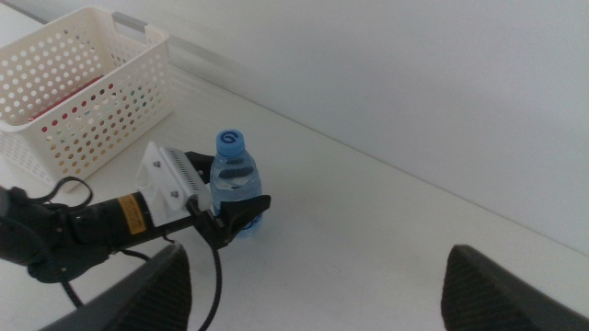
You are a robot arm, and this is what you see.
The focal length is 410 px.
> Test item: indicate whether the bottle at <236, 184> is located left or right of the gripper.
left
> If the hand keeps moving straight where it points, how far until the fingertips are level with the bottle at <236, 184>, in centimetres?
35
